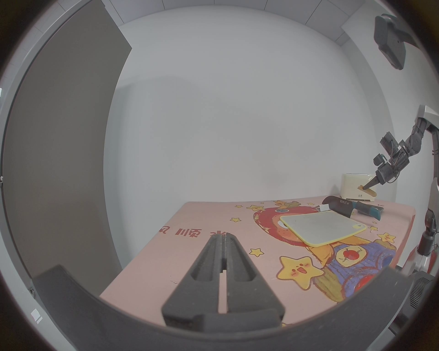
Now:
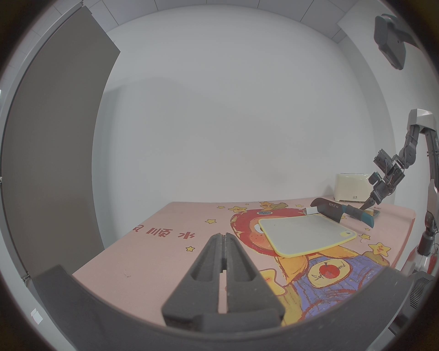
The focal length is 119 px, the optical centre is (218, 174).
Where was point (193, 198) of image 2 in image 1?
[209, 198]
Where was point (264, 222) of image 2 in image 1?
[285, 219]
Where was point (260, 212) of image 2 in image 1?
[277, 210]
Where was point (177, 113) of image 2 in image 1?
[192, 113]
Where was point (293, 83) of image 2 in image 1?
[302, 87]
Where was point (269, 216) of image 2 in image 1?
[287, 213]
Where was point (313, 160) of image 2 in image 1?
[321, 161]
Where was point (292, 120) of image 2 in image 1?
[302, 123]
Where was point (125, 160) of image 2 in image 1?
[137, 160]
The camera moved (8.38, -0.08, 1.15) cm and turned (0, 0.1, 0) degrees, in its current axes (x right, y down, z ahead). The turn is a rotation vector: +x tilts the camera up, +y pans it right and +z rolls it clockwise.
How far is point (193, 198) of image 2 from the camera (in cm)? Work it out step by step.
Same point in image 1: (209, 198)
Lens distortion: small
With the camera's turn undone = (209, 198) rotated by (0, -0.1, 0) degrees = (209, 198)
Shift in x = 209 − 193 = 16 px
Pixels from centre = 209 − 218 = -9 px
Depth = (focal length × move right − pixels from centre × move ahead) / shift = (119 × 8.38 − (-9) × 1.15) / 16 = (997.22 − (-10.35)) / 16 = 1007.57 / 16 = 63.0 cm
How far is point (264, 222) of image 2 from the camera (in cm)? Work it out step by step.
Same point in image 1: (285, 219)
Lens distortion: too large to triangulate
Depth ≈ 35.6 cm
